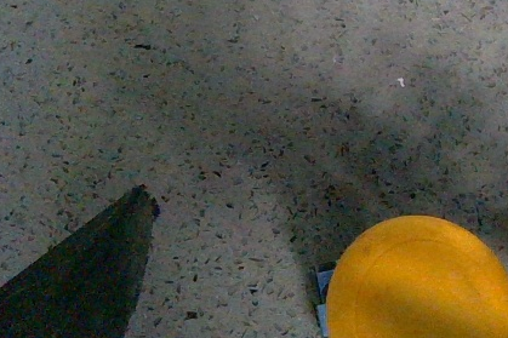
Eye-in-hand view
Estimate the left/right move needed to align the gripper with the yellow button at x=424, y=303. 13mm right.
